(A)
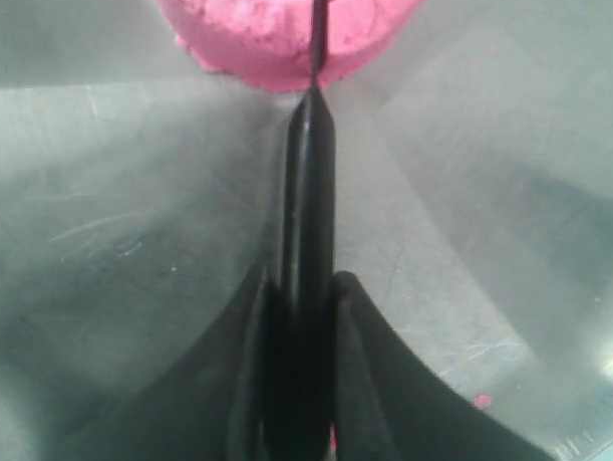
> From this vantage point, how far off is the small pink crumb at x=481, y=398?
147 millimetres
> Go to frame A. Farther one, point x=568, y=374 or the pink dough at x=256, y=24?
Point x=568, y=374
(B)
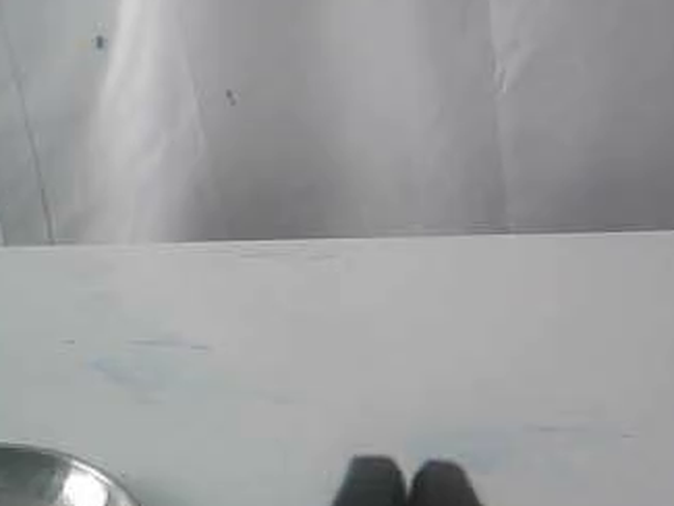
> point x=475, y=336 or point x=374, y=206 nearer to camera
Point x=475, y=336
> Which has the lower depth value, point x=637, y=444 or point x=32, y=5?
Point x=637, y=444
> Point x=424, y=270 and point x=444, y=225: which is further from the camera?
Point x=444, y=225
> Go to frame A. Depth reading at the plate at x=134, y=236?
124 millimetres
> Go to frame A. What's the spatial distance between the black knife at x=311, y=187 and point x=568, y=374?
99 millimetres
